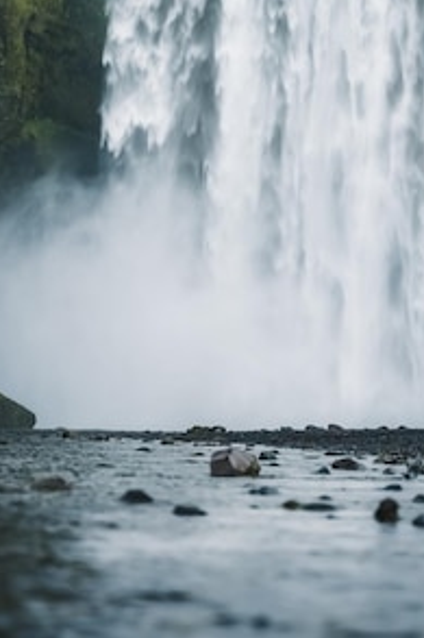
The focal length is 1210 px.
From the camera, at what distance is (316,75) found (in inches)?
1668

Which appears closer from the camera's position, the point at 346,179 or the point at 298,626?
the point at 298,626

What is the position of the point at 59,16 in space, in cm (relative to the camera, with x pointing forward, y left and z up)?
(4814, 608, 1206)

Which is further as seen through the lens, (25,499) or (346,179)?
(346,179)

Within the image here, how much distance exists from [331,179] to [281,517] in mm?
34051

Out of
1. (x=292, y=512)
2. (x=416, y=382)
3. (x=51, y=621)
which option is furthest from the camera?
(x=416, y=382)

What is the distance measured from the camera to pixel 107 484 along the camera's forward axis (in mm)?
10816

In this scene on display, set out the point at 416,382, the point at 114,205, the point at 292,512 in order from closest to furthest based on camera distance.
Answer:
the point at 292,512
the point at 416,382
the point at 114,205

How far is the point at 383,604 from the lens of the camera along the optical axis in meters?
4.65

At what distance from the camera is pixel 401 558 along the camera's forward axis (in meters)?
5.90

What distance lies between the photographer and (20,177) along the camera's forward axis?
48.1 m

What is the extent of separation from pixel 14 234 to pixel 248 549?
43.1 metres

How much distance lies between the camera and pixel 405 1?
4125 cm

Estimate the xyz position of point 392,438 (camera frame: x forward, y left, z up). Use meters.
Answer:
(23.01, -3.42, -2.26)

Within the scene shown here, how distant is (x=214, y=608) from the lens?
15.0 ft

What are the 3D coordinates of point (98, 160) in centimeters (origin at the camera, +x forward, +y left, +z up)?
(4690, 436, 614)

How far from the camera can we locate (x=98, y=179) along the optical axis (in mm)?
47178

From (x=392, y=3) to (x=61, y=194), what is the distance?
15.2 m

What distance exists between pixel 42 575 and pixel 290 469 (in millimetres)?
9091

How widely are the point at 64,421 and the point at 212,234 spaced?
30.1 ft

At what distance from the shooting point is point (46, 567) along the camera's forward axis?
5430 millimetres

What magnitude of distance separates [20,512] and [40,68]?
41997 mm

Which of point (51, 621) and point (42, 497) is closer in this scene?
point (51, 621)
